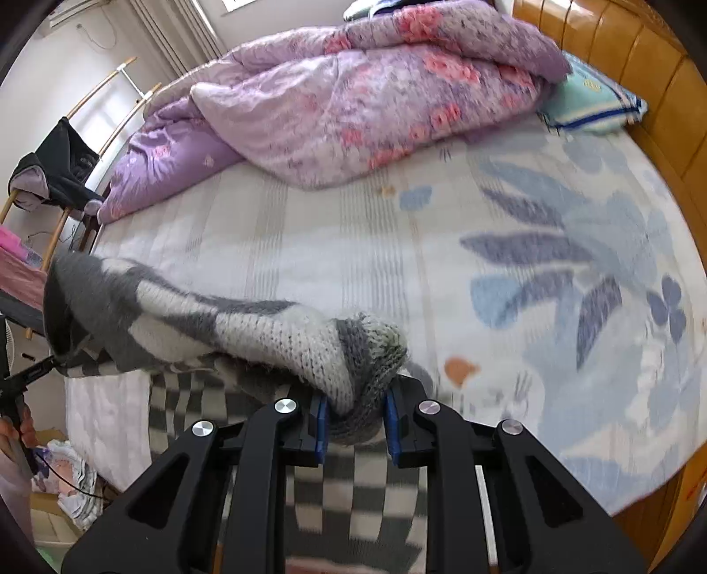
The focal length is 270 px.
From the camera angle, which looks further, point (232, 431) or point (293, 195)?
point (293, 195)

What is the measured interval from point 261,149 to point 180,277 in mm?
361

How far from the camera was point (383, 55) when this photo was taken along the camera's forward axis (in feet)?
1.62

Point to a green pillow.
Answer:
(587,101)

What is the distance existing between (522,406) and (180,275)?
73.6 centimetres

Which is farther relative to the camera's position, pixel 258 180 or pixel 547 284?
pixel 258 180

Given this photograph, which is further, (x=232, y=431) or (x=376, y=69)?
(x=376, y=69)

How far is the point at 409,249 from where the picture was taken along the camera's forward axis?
1.538ft

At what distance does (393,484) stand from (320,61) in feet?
3.10

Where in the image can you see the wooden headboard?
(640,57)

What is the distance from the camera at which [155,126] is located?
819 millimetres

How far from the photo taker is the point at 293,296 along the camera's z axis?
482mm

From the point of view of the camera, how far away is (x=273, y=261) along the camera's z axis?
52.1 centimetres

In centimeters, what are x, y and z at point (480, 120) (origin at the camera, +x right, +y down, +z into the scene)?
(27.5, -36.8, 46.8)

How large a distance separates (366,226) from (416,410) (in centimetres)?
45.6

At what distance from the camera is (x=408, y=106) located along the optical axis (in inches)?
18.15

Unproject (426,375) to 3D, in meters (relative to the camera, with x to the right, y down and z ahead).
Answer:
(0.109, 0.128, 0.388)

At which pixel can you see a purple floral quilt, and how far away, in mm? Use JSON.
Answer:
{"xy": [353, 97], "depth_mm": 495}

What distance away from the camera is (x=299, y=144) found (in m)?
0.54

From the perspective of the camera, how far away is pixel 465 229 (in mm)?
463
